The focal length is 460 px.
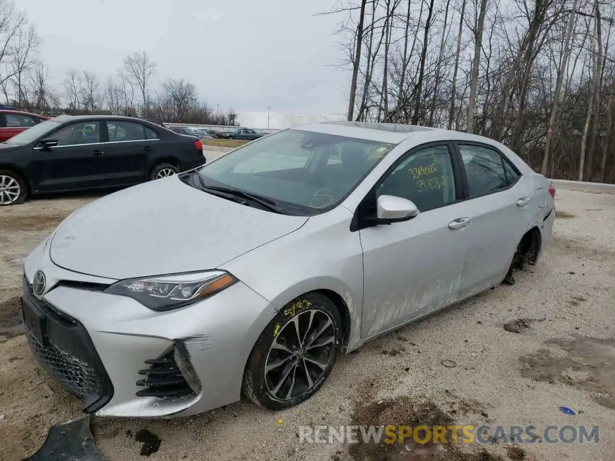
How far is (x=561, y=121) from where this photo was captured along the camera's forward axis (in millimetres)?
27141

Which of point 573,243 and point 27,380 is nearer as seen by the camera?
point 27,380

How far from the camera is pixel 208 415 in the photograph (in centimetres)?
252

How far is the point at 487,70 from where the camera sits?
22.1 metres

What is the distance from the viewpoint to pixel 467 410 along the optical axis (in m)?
2.68

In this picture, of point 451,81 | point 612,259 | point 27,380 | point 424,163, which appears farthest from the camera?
point 451,81

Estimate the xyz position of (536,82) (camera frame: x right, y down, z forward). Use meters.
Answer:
(12.01, -7.73, 24.20)

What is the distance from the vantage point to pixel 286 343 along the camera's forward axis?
8.07 ft

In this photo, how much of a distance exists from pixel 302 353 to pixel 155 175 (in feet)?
21.6

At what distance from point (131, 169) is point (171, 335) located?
673 cm

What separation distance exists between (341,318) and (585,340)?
221cm

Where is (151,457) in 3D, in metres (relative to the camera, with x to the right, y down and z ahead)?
(-0.74, 1.08, 2.20)

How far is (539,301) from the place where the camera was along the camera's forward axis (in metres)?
4.38

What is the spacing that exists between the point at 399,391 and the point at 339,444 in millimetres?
632

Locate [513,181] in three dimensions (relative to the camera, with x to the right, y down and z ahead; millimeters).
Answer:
(1890, -447, 4234)

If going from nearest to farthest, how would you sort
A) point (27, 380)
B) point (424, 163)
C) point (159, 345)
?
point (159, 345)
point (27, 380)
point (424, 163)

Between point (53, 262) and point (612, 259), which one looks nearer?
point (53, 262)

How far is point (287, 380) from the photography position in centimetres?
255

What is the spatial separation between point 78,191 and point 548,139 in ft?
64.7

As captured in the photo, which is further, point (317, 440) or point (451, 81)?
point (451, 81)

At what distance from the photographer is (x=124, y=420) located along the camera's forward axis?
2.44 meters

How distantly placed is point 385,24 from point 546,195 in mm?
7991

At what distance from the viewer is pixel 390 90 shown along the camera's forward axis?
12562 mm
